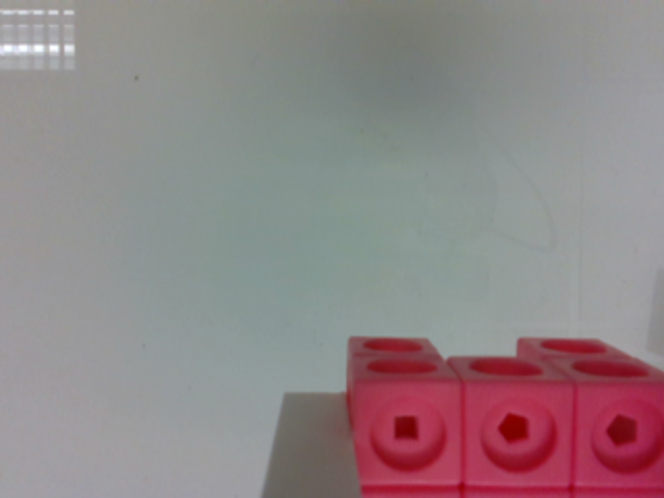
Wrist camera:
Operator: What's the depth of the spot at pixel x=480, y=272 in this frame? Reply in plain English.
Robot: About 265 mm.
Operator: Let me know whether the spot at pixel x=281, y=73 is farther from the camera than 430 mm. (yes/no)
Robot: no
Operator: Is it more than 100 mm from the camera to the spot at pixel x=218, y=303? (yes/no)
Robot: yes
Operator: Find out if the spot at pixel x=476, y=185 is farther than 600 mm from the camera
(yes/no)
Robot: no
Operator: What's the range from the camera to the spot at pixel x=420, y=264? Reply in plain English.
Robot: It's about 264 mm away.
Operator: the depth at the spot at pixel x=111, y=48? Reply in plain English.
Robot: The depth is 255 mm.
